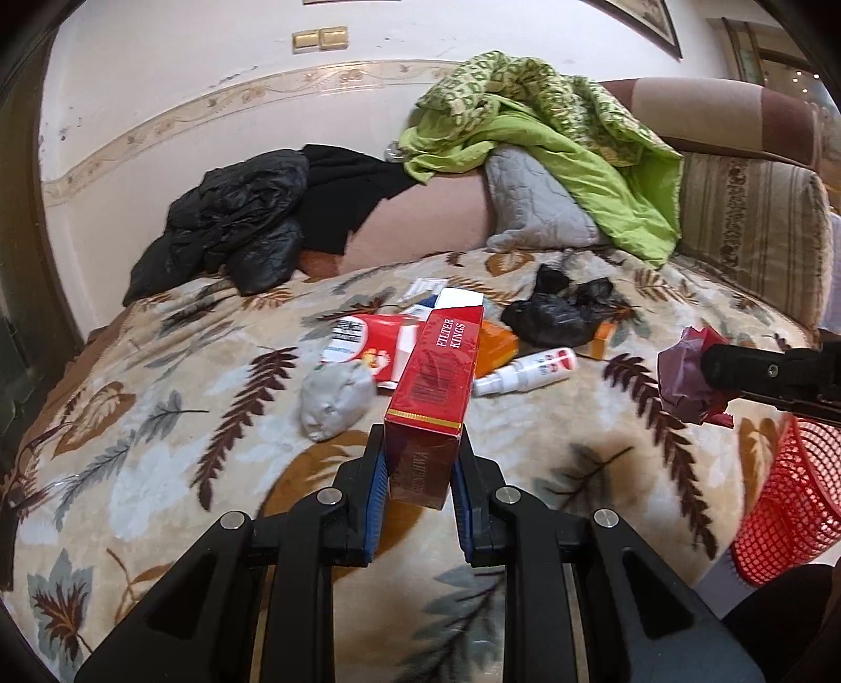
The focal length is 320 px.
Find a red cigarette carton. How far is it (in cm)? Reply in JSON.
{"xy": [439, 368], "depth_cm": 11.1}
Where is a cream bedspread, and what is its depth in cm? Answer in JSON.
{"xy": [173, 420], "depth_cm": 25.3}
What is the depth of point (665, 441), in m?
0.195
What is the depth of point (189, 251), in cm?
54.5
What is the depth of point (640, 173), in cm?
63.9
